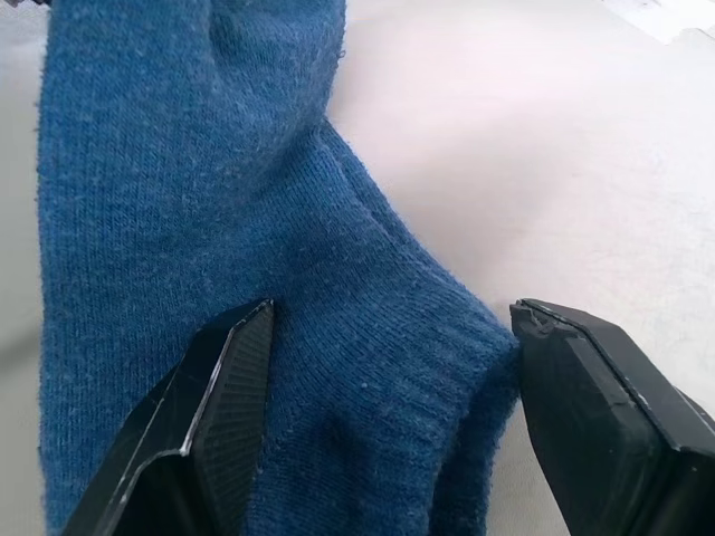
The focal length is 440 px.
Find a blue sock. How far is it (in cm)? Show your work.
Location: (202, 190)
Opposite edges: (43, 268), (440, 268)
Apparent size = 440 - 43 = 397 px
Actual size: about 7.8 cm
Distance from the camera = focal length * actual size / apparent size = 440 * 7.8 / 397 = 8.6 cm
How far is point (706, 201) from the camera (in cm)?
15.1
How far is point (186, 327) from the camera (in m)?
0.09
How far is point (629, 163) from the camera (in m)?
0.15
